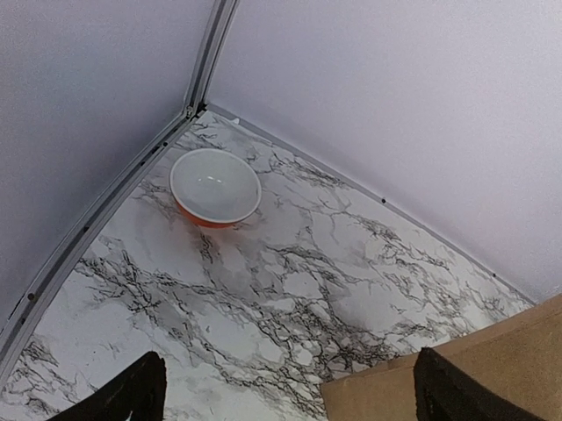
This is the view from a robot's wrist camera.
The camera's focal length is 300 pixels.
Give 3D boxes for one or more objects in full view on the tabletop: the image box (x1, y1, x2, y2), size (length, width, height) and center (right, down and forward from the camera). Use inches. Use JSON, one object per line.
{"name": "white and orange bowl", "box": [169, 148, 262, 228], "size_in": [4.6, 4.3, 2.2], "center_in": [-3.5, -0.7, 15.1]}

